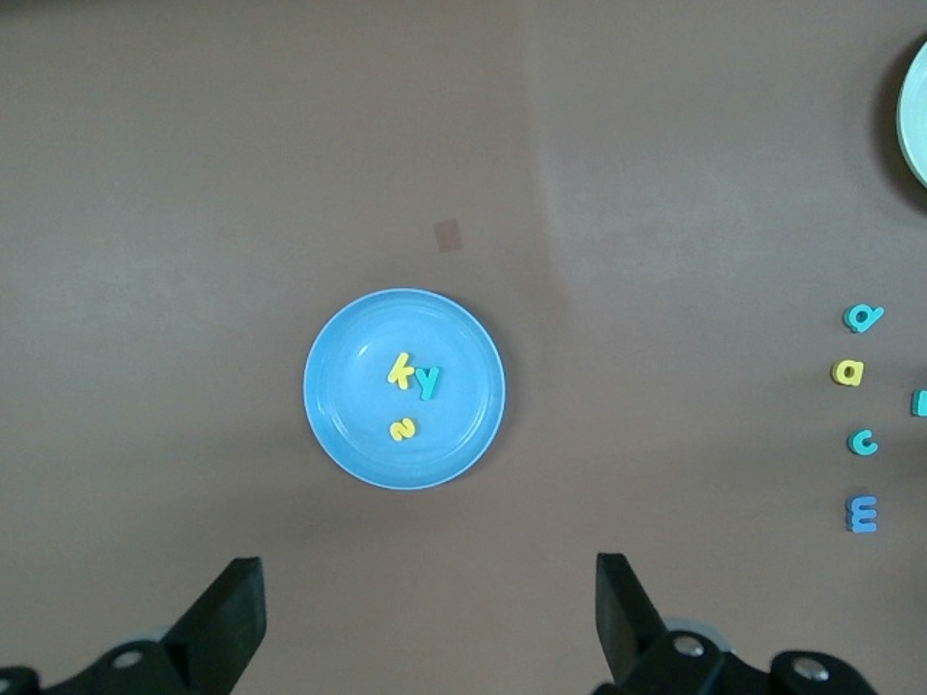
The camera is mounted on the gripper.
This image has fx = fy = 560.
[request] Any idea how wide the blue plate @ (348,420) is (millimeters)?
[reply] I'd say 199 millimeters.
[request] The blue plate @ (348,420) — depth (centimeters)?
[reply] Roughly 56.8 centimeters from the viewpoint.
